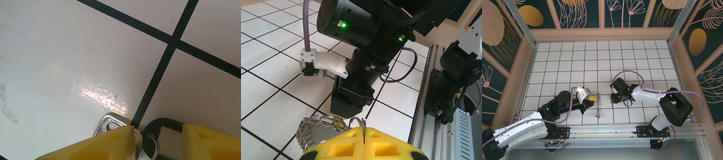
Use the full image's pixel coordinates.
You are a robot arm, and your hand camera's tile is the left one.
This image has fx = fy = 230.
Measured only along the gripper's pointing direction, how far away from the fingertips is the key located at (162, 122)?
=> 1.1 cm from the fingertips.
